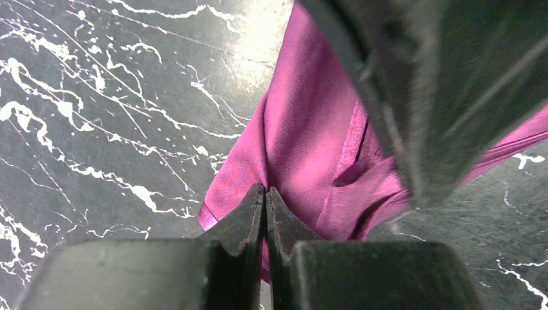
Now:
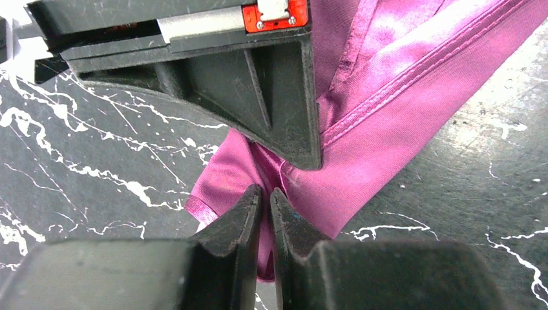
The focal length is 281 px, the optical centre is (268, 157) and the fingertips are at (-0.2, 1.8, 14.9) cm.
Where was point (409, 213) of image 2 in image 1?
[422, 235]
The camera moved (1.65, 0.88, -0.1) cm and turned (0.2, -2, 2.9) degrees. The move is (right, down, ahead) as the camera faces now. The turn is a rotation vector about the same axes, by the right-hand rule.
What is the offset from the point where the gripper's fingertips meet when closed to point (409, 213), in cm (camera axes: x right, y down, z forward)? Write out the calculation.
Same point in image 1: (422, 235)
Lens distortion: small
With the camera's turn undone = (422, 235) rotated by (-0.2, 2, -2.9) degrees = (439, 229)
Shift in x = 439 - 409 = 30 px
Pixels from centre = 439 - 268 = 171 px
Depth = (focal length * move right - pixels from centre * move ahead) / shift = (281 * 1.65 - 171 * (-0.1)) / 30 = (463.65 - (-17.1)) / 30 = 480.75 / 30 = 16.0 cm
Right of the camera = (x - centre x) * depth / focal length = (409 - 268) * 16.0 / 281 = 8.0 cm
Down from the camera = (y - centre y) * depth / focal length = (213 - 157) * 16.0 / 281 = 3.2 cm
Offset = (right, down, depth) - fingertips = (8.0, 3.2, 16.0) - (-0.2, 1.8, 14.9) = (8.2, 1.4, 1.1) cm
Between the fingers? no
